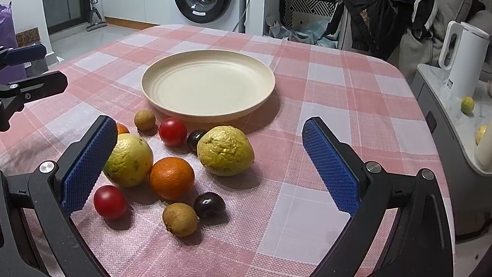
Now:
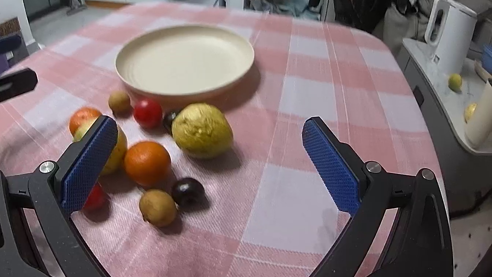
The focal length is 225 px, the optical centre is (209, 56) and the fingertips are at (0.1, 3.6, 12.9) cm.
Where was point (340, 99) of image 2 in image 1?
[355, 123]
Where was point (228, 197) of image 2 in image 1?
[247, 212]
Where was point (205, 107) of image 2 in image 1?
[229, 128]
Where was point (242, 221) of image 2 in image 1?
[258, 235]
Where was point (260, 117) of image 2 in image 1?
[278, 140]
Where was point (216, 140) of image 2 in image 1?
[239, 159]
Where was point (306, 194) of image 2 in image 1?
[319, 212]
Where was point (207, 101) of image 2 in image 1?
[230, 123]
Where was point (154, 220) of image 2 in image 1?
[176, 230]
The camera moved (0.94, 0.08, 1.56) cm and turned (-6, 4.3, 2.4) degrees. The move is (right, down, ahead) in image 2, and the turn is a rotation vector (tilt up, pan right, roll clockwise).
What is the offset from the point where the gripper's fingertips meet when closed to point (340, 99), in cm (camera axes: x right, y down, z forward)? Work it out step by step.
In image 1: (355, 123)
Lens distortion: too large to triangulate
Depth ≈ 25.4 cm
Right of the camera ≈ 17.2 cm
Down from the camera ≈ 5.6 cm
Offset = (right, down, depth) - fingertips = (17.2, 5.6, 25.4) - (0.1, 3.6, 12.9) = (17.1, 2.0, 12.5) cm
Between the fingers? no
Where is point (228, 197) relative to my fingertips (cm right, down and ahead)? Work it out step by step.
In image 1: (247, 212)
Lens distortion: too large to triangulate
Depth ≈ 15.4 cm
Right of the camera ≈ 1.6 cm
Down from the camera ≈ 11.4 cm
Offset = (right, down, depth) - fingertips = (1.6, 11.4, 15.4) - (0.1, 3.6, 12.9) = (1.5, 7.8, 2.5) cm
Between the fingers? no
